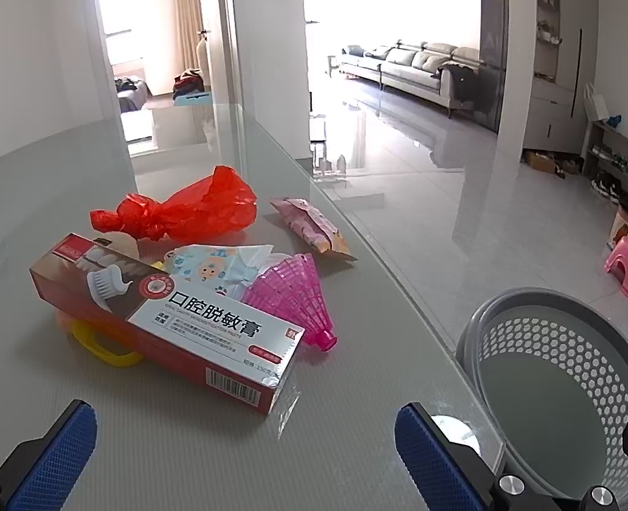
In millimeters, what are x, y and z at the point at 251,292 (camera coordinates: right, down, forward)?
(-46, 27, 270)

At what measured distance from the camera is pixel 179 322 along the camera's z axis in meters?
0.22

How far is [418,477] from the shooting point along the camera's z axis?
9.0 centimetres

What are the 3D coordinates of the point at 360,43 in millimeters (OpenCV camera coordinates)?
(994, -3866, 6027)

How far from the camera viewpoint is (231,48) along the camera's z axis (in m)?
2.07

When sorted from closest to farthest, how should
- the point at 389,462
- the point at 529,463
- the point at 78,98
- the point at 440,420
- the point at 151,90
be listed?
the point at 389,462 → the point at 440,420 → the point at 529,463 → the point at 78,98 → the point at 151,90

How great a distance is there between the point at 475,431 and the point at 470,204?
227.1cm

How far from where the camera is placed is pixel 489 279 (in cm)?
162.6

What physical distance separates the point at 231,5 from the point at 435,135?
2.37 meters

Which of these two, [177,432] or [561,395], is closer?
[177,432]

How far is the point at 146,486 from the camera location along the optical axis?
0.17 meters

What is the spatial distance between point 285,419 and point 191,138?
65.5 centimetres

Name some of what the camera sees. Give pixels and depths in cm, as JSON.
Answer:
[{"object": "toothpaste box", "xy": [166, 323], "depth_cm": 21.9}]

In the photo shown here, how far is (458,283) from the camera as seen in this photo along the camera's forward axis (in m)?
1.58

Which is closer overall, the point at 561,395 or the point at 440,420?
the point at 440,420

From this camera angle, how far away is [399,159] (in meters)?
2.81

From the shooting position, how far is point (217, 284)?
27.1cm

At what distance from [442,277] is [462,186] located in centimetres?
116.0
